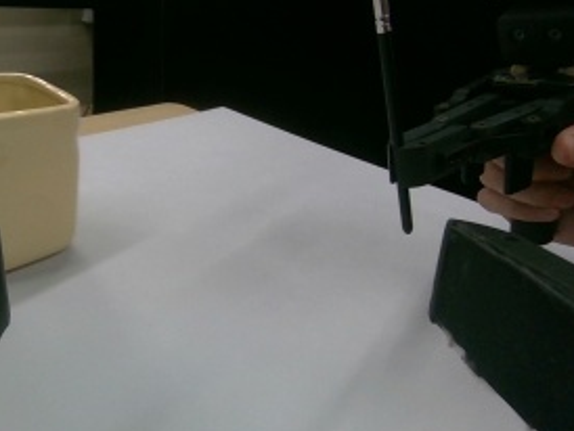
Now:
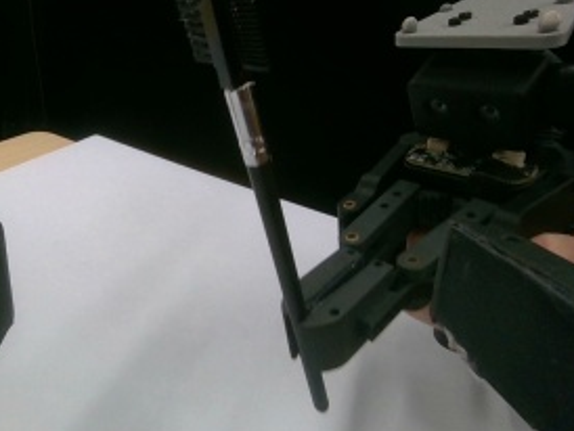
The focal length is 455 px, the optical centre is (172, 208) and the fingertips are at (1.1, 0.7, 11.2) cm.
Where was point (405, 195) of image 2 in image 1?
[486, 99]
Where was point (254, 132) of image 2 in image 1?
[384, 11]
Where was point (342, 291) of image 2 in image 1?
[429, 136]
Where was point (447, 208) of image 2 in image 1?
[515, 105]
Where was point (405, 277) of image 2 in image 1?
[474, 135]
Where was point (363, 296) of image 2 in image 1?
[443, 136]
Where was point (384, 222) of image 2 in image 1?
[467, 112]
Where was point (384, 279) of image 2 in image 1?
[459, 132]
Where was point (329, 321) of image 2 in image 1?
[418, 146]
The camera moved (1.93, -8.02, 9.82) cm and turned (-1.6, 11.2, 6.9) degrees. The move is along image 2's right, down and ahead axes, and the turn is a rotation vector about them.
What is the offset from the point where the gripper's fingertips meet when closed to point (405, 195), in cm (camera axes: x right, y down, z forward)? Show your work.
Same point in image 1: (486, 99)
Lens distortion: small
Corrected for the turn = (486, 99) rotated by (1.6, -11.2, -6.9) degrees = (357, 69)
Parallax in y = 69 − 195 = -126 px
Pixels from centre = 69 − 208 = -139 px
Depth = (focal length × move down − pixels from centre × move ahead) / parallax = (455 × (-8.02) − (-139) × 9.82) / (-126) = (-3649.1 − (-1364.98)) / (-126) = -2284.12 / (-126) = 18.1 cm
Right of the camera = (x − centre x) × depth / focal length = (405 − 172) × 18.1 / 455 = 9.3 cm
Down from the camera = (y − centre y) × depth / focal length = (195 − 208) × 18.1 / 455 = -0.5 cm
From the fingertips = (right, down, depth) − fingertips = (9.3, -0.5, 18.1) − (1.1, 0.7, 11.2) = (8.2, -1.2, 6.9) cm
Would the fingertips close on that exact spot? no
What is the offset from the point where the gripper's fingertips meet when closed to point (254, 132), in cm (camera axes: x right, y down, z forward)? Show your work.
Same point in image 1: (384, 11)
Lens distortion: small
Corrected for the turn = (384, 11) rotated by (1.6, -11.2, -6.9) degrees = (262, -9)
Parallax in y = -9 − 132 = -141 px
Pixels from centre = -9 − 208 = -217 px
Depth = (focal length × move down − pixels from centre × move ahead) / parallax = (455 × (-8.02) − (-217) × 9.82) / (-141) = (-3649.1 − (-2130.94)) / (-141) = -1518.16 / (-141) = 10.8 cm
Right of the camera = (x − centre x) × depth / focal length = (254 − 172) × 10.8 / 455 = 1.9 cm
Down from the camera = (y − centre y) × depth / focal length = (132 − 208) × 10.8 / 455 = -1.8 cm
From the fingertips = (right, down, depth) − fingertips = (1.9, -1.8, 10.8) − (1.1, 0.7, 11.2) = (0.8, -2.5, -0.4) cm
Would the fingertips close on that exact spot? no
